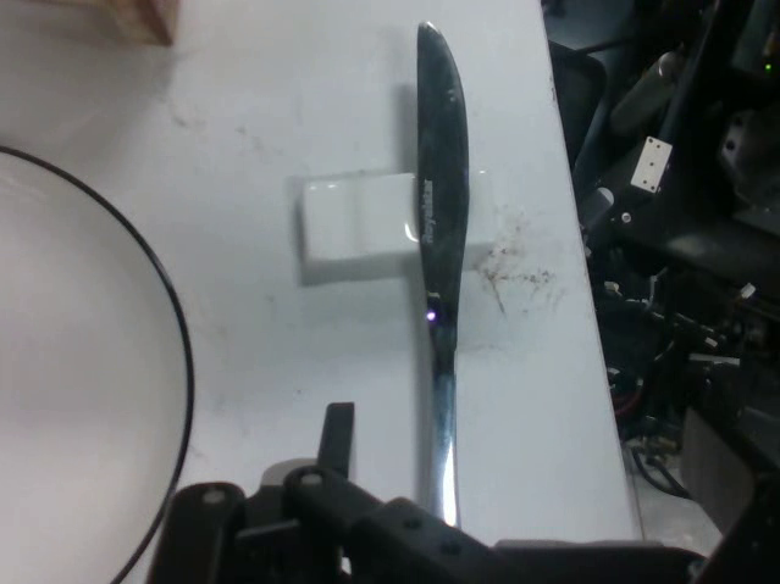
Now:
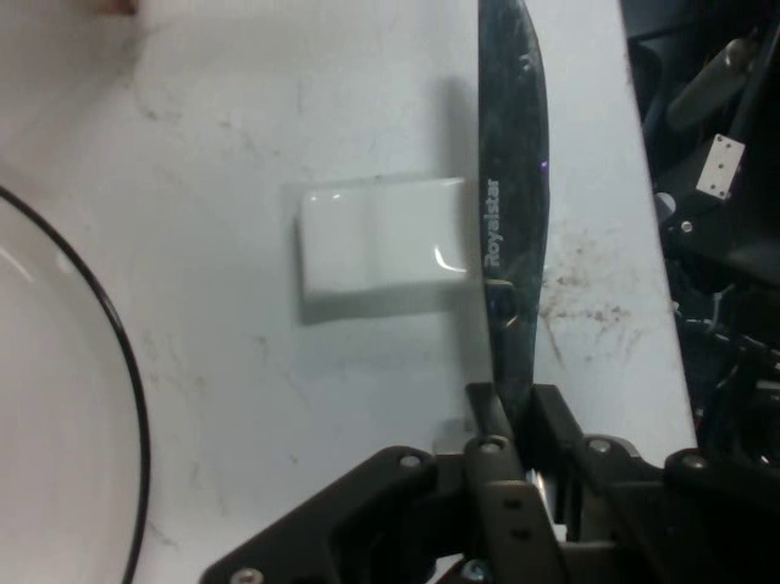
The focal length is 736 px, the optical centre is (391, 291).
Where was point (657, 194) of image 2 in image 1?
[597, 187]
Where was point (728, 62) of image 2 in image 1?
[660, 73]
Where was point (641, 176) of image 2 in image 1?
[564, 170]
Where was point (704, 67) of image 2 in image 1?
[642, 77]
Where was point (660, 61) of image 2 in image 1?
[605, 71]
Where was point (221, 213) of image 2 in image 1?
[238, 200]
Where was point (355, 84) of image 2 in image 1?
[342, 99]
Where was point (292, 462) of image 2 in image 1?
[297, 392]
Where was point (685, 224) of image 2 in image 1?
[625, 216]
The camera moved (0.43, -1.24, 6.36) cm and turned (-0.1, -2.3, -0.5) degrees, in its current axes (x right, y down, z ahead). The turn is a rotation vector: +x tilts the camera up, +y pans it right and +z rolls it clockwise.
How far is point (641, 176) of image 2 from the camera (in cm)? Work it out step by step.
Same point in image 1: (564, 170)
Lens distortion: small
Without the rotation = (564, 170) rotated by (0.1, 2.3, 0.5) degrees = (597, 169)
Parallax in x = 597 - 641 = -44 px
Pixels from centre = 597 - 391 = 206 px
Depth = (focal length × move right - pixels from centre × move ahead) / parallax = (736 × 0.43 - 206 × 6.36) / (-44) = (316.48 - 1310.16) / (-44) = -993.68 / (-44) = 22.6 cm
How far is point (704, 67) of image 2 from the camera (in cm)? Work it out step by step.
Same point in image 1: (642, 77)
Lens distortion: small
Without the rotation = (642, 77) rotated by (0.1, 2.3, 0.5) degrees = (678, 75)
Parallax in x = 678 - 704 = -26 px
Pixels from centre = 678 - 391 = 287 px
Depth = (focal length × move right - pixels from centre × move ahead) / parallax = (736 × 0.43 - 287 × 6.36) / (-26) = (316.48 - 1825.32) / (-26) = -1508.84 / (-26) = 58.0 cm
